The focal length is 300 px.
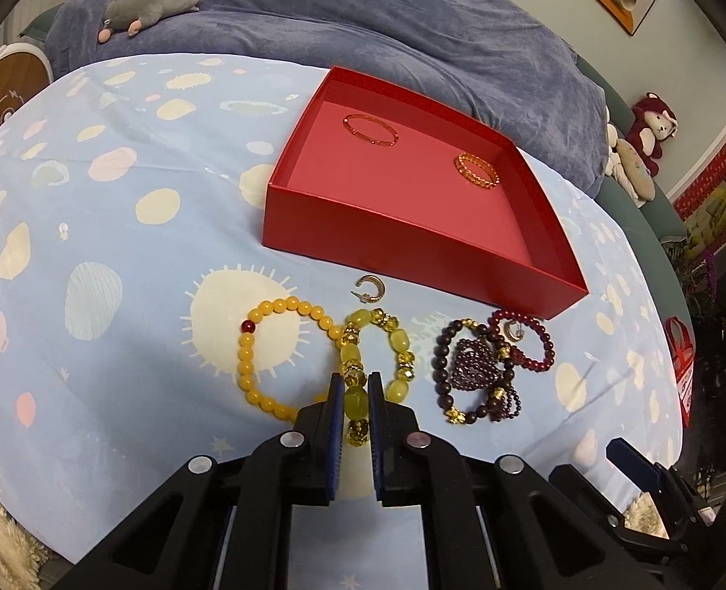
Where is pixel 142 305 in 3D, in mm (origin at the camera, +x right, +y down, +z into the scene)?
(-118, 5, 131)

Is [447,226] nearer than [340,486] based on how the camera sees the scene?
No

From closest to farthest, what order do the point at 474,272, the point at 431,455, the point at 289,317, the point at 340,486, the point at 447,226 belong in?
the point at 431,455 < the point at 340,486 < the point at 289,317 < the point at 474,272 < the point at 447,226

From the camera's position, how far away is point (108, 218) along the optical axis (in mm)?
144

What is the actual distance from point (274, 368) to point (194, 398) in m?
0.044

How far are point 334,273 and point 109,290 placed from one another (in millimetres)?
138

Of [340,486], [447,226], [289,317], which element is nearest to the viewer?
[340,486]

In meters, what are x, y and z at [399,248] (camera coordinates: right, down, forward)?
(0.021, -0.026, 0.169)

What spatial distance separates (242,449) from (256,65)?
0.470 metres

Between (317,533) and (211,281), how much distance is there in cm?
14.2

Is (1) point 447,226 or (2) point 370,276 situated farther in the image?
(1) point 447,226

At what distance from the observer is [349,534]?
11.0 cm

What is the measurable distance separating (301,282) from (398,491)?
0.427ft

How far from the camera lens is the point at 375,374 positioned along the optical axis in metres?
0.116

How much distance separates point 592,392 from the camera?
0.211 meters

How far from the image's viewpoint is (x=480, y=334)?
7.64 inches

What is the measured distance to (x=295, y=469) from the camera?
6.9cm

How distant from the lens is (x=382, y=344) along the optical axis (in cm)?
17.0

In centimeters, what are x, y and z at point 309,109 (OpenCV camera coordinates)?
(-3.9, -14.0, 19.4)

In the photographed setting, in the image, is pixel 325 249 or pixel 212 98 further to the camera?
pixel 212 98

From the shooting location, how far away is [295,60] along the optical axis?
626mm

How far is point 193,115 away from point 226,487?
30.7cm

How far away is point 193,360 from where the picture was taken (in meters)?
0.129
